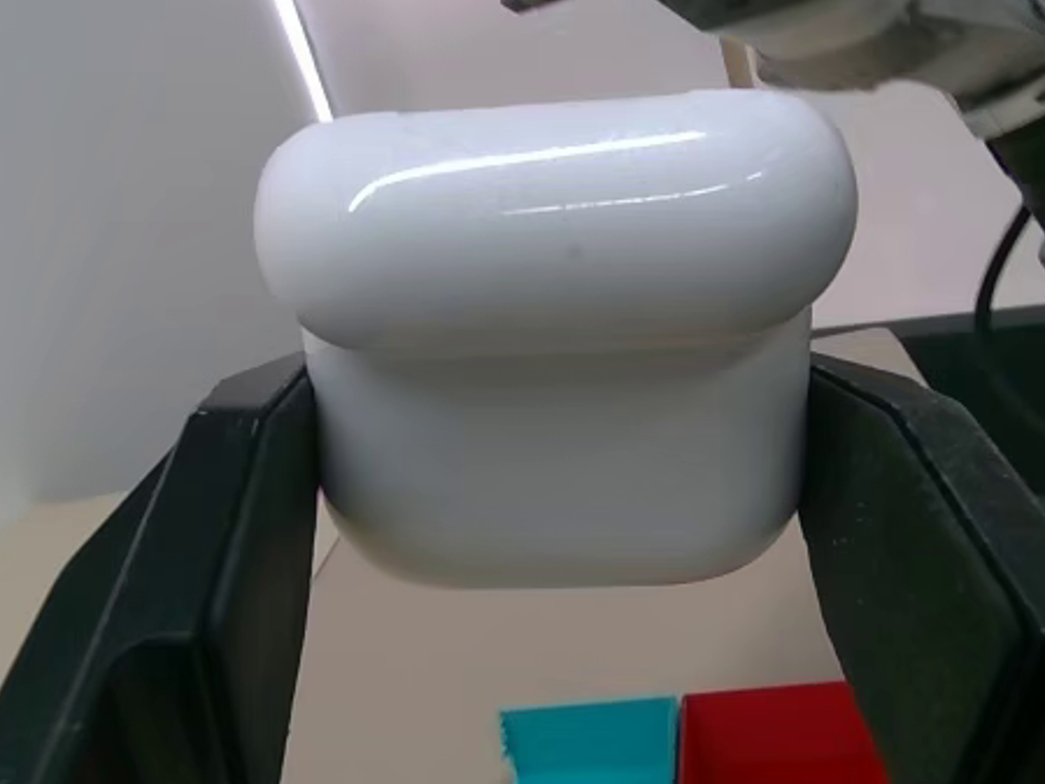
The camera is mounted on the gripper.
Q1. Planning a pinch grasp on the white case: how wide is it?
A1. 4.8 centimetres

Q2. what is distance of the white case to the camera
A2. 7.8 centimetres

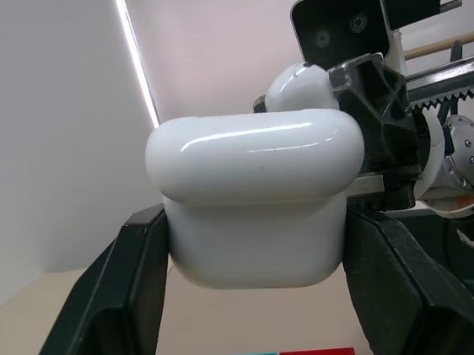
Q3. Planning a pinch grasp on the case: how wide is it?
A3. 4.7 centimetres

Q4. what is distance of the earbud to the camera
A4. 10.5 centimetres

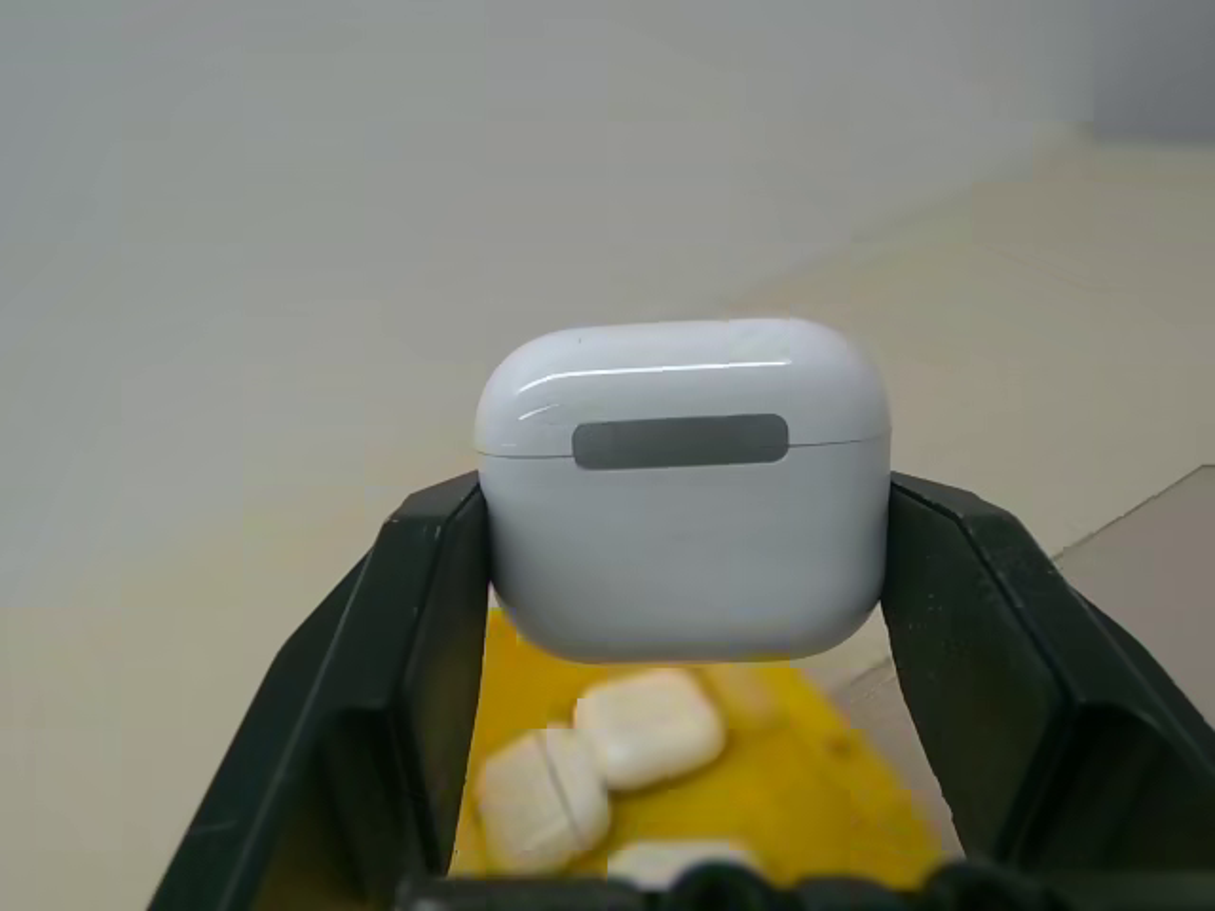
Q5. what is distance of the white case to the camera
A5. 8.6 centimetres

